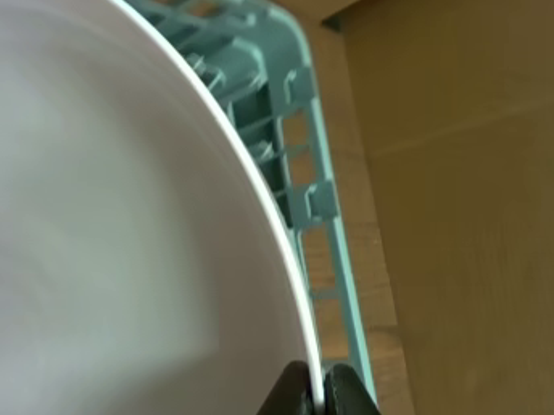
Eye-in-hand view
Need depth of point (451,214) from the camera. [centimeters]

Approximately 61.6 centimeters.

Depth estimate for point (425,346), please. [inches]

Approximately 25.0 inches.

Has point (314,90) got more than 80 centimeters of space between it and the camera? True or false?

False.

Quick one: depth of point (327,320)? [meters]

Approximately 0.431 meters.

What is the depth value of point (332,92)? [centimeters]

Approximately 67.5 centimeters.

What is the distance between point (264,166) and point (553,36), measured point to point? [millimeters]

Approximately 357 millimeters.

